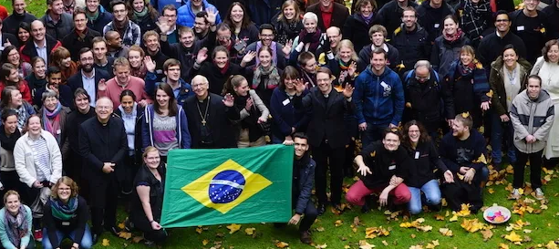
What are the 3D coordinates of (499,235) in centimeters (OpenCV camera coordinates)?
(293, 148, 1332)

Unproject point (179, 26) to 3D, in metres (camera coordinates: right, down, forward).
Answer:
(-1.58, -1.54, 15.44)

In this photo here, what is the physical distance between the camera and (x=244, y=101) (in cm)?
1395

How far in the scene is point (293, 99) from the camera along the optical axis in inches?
547

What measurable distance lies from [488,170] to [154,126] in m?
4.78

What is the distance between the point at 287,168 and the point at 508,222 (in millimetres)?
3104

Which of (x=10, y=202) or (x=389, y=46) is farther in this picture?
(x=389, y=46)

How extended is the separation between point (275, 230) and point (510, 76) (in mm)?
4188

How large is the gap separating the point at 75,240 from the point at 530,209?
626cm

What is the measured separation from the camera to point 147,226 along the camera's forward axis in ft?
43.4

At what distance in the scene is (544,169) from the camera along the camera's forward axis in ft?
49.1

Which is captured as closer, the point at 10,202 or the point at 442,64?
the point at 10,202

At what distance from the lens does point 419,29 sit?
15.1 metres

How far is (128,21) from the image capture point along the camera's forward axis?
15410mm

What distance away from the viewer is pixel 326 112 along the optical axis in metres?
13.8

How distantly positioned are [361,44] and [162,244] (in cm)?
476

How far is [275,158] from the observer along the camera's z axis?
44.1 feet

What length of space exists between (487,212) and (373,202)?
5.26 ft

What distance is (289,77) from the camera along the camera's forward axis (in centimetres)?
1379

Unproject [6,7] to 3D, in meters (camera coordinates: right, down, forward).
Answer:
(-5.64, -2.42, 20.14)
